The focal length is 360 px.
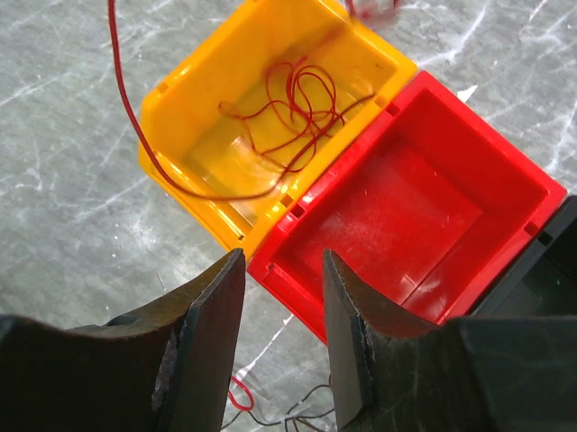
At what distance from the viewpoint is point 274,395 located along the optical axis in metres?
0.28

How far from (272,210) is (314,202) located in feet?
0.09

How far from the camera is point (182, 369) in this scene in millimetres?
71

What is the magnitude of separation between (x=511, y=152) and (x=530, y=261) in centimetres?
6.8

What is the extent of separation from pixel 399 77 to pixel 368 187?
96 mm

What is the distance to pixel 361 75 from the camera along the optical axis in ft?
0.88

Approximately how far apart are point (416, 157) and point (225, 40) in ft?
0.57

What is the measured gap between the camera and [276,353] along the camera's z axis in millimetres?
287

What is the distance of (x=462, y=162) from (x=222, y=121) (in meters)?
0.20

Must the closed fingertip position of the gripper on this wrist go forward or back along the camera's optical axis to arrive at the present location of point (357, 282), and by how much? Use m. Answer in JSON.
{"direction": "back", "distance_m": 0.043}

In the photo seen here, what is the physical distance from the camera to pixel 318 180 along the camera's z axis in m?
0.22

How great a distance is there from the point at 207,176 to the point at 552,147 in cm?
29.4

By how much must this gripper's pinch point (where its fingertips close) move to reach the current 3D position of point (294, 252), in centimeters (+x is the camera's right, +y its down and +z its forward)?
(0.4, 1.3, 14.4)

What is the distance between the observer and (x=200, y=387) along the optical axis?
8.4 centimetres

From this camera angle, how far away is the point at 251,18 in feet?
0.79

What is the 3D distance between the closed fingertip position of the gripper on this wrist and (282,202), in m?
0.08

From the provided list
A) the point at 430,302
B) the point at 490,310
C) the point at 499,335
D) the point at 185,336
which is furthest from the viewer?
the point at 430,302

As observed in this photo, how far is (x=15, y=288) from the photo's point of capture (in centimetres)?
30.3

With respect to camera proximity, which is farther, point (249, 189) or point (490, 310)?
point (249, 189)

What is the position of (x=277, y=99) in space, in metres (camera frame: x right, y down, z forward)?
(-0.016, -0.100, 0.307)

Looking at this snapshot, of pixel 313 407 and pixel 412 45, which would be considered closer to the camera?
pixel 313 407

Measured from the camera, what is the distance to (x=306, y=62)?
29.9cm

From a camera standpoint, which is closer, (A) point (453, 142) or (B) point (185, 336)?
(B) point (185, 336)

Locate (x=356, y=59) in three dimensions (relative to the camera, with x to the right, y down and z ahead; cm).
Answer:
(4.4, -11.2, 25.5)

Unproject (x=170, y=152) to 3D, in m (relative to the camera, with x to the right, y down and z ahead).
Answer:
(-0.100, -0.050, 0.284)

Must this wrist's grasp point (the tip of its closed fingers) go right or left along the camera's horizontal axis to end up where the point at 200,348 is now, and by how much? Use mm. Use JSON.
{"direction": "left", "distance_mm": 17}

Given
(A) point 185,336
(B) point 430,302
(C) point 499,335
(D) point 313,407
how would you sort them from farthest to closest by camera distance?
1. (D) point 313,407
2. (B) point 430,302
3. (A) point 185,336
4. (C) point 499,335
